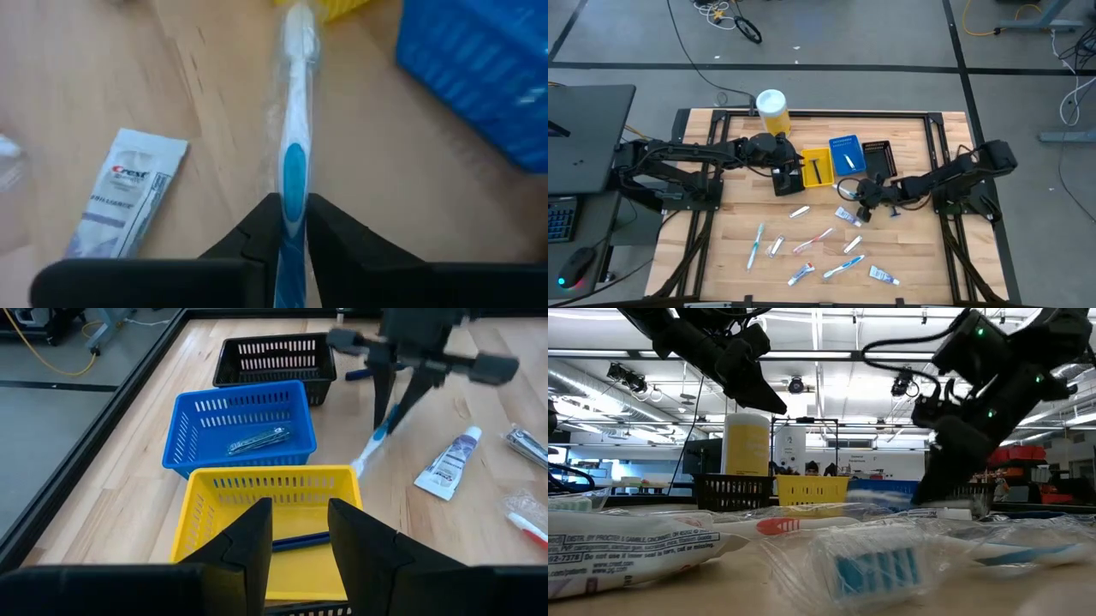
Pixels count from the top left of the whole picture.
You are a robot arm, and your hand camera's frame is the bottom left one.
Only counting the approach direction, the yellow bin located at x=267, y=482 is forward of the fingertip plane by 0.15 m.
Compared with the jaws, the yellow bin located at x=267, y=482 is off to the left.
